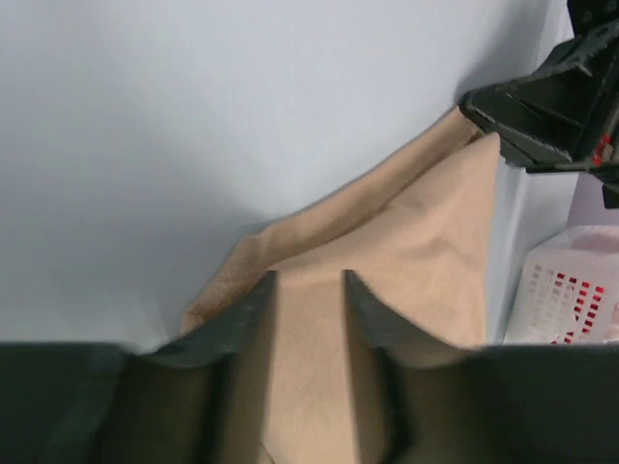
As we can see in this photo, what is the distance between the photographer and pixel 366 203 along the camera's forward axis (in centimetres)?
18.9

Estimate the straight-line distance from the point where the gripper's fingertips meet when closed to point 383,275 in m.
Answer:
0.061

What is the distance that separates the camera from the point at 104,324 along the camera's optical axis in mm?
111

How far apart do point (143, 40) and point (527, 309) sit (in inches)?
20.54

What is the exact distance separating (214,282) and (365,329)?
0.225 feet

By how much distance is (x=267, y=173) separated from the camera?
14.3cm

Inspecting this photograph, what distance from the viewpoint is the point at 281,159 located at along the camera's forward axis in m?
0.146

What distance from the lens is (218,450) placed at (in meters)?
0.062

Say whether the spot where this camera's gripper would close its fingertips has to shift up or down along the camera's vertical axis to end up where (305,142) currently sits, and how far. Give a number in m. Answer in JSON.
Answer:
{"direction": "up", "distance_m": 0.053}

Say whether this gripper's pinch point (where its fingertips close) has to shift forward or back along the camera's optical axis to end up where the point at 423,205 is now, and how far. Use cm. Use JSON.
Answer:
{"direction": "forward", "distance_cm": 5.3}

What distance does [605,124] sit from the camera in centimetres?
22.8

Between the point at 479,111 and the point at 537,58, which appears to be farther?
the point at 537,58

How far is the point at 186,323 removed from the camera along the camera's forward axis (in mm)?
131

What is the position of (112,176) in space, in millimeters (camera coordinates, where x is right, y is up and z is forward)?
(-56, 15, 103)

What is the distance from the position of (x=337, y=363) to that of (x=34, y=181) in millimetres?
147

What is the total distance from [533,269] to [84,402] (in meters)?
0.532

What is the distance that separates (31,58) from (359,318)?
0.098 metres

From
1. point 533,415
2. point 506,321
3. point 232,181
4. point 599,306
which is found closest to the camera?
point 533,415

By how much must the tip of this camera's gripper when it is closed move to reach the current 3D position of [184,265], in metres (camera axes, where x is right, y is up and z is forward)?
(-0.042, 0.006, -0.023)

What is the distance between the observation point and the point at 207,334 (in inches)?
3.25

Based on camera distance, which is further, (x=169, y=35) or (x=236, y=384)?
(x=169, y=35)

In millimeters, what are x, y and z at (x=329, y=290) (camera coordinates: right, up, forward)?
(8, -28, 170)

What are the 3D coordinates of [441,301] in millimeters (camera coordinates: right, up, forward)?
(88, -49, 254)

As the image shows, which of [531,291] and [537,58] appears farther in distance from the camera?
[531,291]

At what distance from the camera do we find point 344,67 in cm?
15.8

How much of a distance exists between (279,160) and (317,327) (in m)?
0.077

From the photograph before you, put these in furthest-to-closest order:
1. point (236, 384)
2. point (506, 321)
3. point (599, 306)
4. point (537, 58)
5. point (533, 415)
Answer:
point (506, 321)
point (599, 306)
point (537, 58)
point (236, 384)
point (533, 415)
